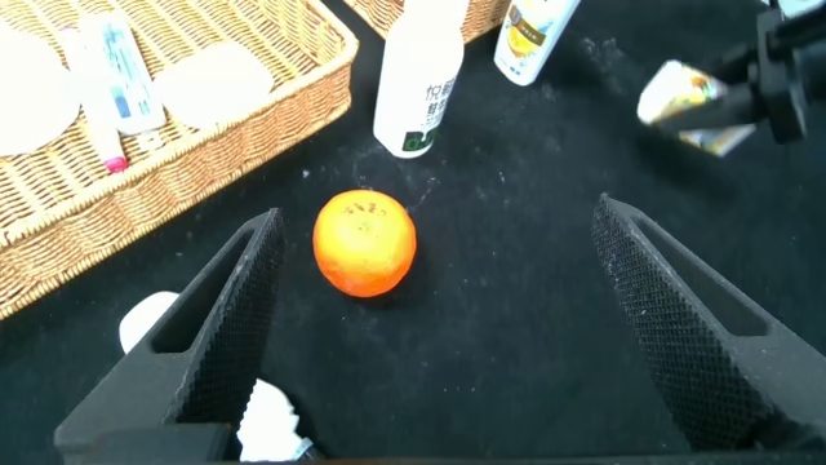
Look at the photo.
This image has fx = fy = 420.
- If the robot collected items in top-down order as shown in the photo, which of the wavy white bottle at (426, 44) or the orange at (365, 230) would be collected later?
- The orange.
- Tearing strips off a print of this image starting at its top, which of the orange at (365, 230) or the wavy white bottle at (426, 44) is torn away first?
- The wavy white bottle.
